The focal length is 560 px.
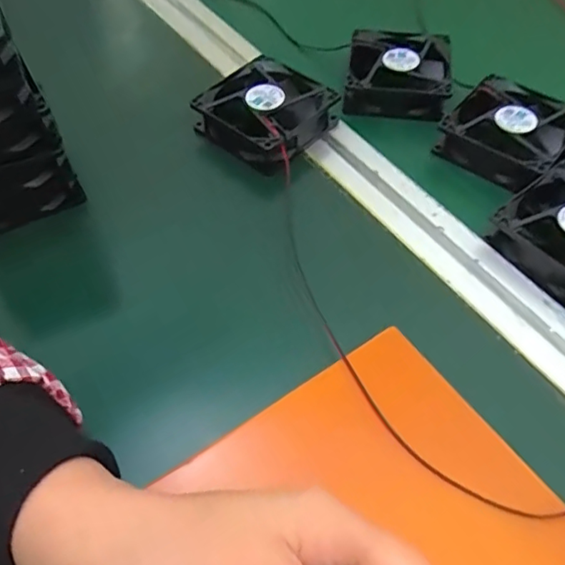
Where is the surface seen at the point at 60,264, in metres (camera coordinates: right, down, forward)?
(-0.157, -0.013, 0.396)

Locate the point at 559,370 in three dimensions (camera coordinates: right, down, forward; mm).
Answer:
(151, 48, 304)

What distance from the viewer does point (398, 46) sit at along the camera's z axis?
0.454 meters

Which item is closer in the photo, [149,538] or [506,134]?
[149,538]

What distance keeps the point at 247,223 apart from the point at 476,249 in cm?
20.5

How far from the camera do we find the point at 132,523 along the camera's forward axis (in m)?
0.169

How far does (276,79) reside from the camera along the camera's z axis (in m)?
0.433

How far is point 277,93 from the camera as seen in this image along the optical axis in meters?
0.407

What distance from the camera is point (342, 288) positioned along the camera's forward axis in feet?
1.517

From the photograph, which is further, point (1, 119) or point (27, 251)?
point (27, 251)

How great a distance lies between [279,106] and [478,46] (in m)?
0.296

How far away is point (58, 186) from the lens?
0.362 meters

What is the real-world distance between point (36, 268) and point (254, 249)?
18.7cm

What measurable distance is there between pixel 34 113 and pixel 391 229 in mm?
227

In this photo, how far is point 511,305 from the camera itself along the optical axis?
1.074ft

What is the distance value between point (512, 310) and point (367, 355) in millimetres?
101

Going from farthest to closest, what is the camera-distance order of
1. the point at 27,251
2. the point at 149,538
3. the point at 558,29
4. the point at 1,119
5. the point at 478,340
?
the point at 558,29, the point at 478,340, the point at 27,251, the point at 1,119, the point at 149,538

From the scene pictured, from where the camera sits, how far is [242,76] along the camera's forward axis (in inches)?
16.62

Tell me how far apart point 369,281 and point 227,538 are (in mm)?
310

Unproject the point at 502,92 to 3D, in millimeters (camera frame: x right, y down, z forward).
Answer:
(163, -141, 414)

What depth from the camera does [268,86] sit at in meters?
0.408

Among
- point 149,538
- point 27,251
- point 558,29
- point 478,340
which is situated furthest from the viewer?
point 558,29
